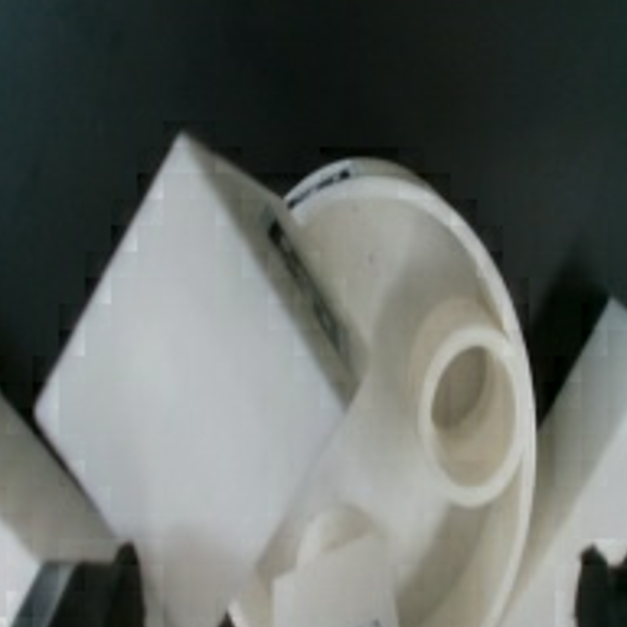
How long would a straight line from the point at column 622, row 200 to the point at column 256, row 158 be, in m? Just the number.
0.124

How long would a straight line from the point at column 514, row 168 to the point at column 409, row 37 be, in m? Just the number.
0.043

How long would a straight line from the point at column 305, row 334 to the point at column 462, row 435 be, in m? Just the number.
0.113

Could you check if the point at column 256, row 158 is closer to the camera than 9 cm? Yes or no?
no

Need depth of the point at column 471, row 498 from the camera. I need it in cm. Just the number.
15.8

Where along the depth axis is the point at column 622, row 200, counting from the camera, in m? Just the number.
0.173

